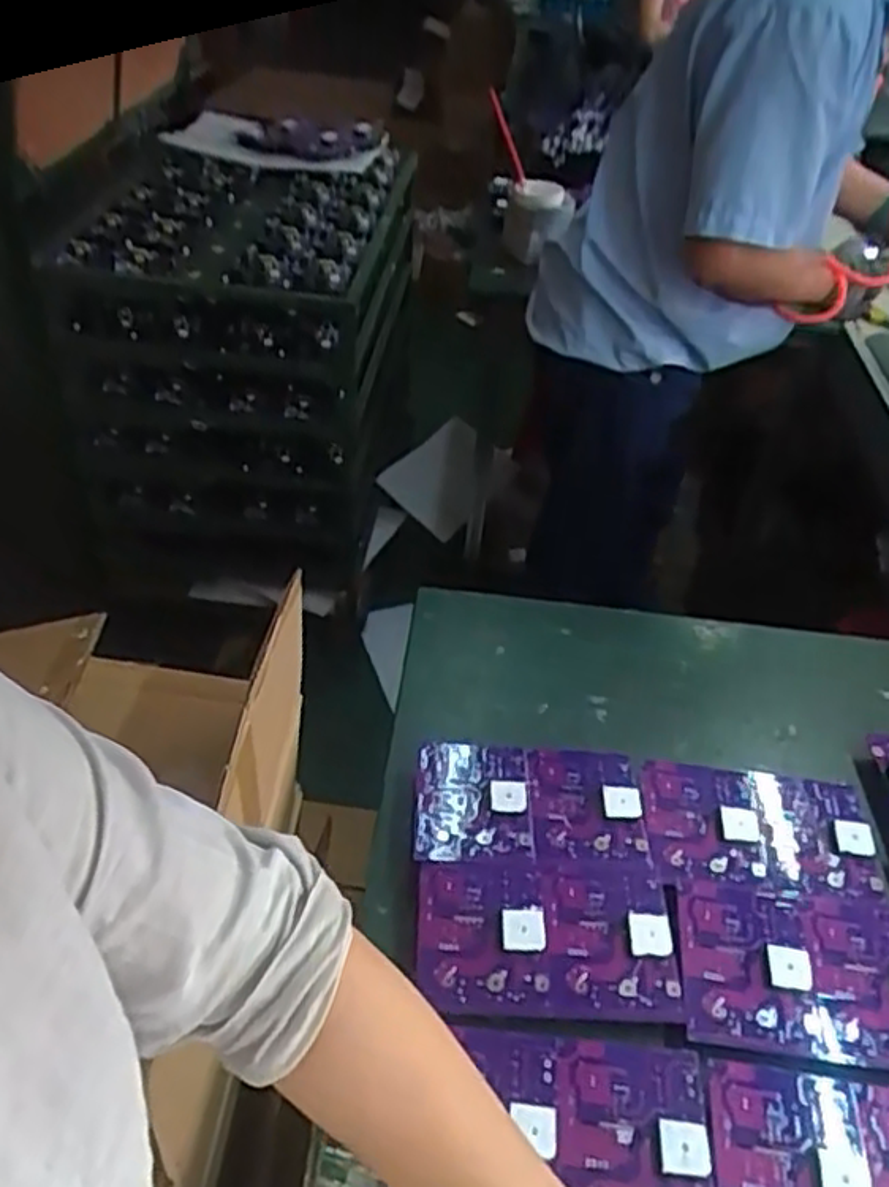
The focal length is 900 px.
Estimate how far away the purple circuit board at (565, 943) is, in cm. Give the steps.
Opposite edges: (414, 938), (673, 946)
True span ≈ 20.3 cm
Apparent span = √((673 − 414)² + (946 − 938)²) = 259 px
Distance = focal length × true span ÷ apparent span = 900 × 20.3 ÷ 259 = 70.5 cm
